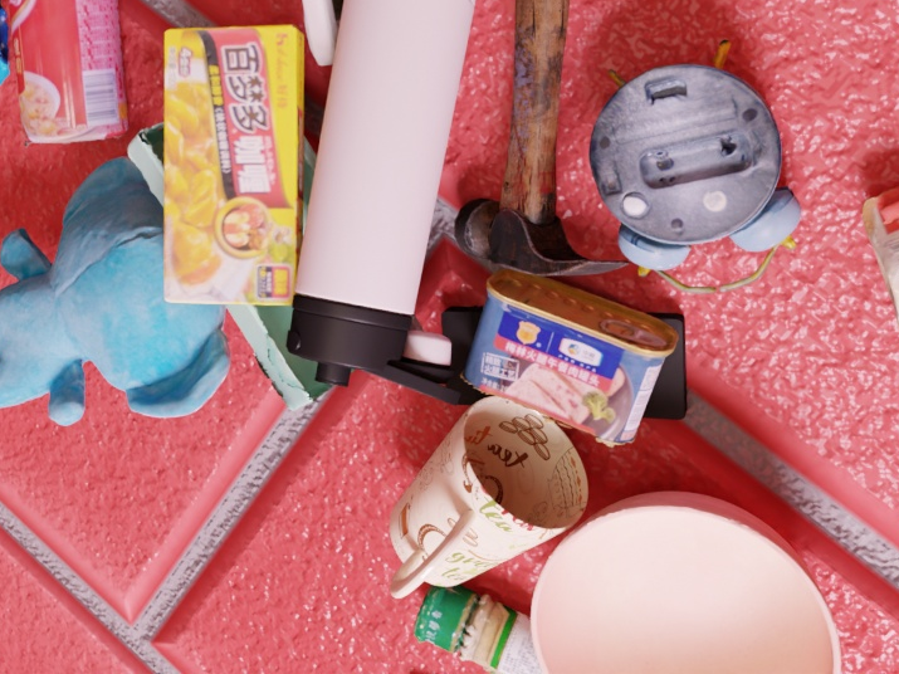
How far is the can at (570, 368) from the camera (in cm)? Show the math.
Edge pixels: (479, 325), (654, 389)
Actual size across the view: about 9.9 cm
Apparent size = sqrt((654 - 479)^2 + (389 - 325)^2) = 186 px
Focal length: about 1150 px
Depth = focal length * actual size / apparent size = 1150 * 9.9 / 186 = 61.2 cm
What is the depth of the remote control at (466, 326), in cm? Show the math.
Edge pixels: (448, 367), (686, 375)
Actual size across the view: about 13.3 cm
Apparent size = sqrt((686 - 448)^2 + (375 - 367)^2) = 238 px
Depth = focal length * actual size / apparent size = 1150 * 13.3 / 238 = 64.3 cm
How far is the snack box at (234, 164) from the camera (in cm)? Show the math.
Edge pixels: (234, 27), (234, 303)
Actual size across the view: about 15.3 cm
Apparent size = 303 - 27 = 276 px
Depth = focal length * actual size / apparent size = 1150 * 15.3 / 276 = 63.8 cm
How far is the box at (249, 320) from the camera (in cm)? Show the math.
Edge pixels: (156, 123), (325, 391)
Actual size across the view: about 18.2 cm
Apparent size = sqrt((325 - 156)^2 + (391 - 123)^2) = 317 px
Depth = focal length * actual size / apparent size = 1150 * 18.2 / 317 = 66.0 cm
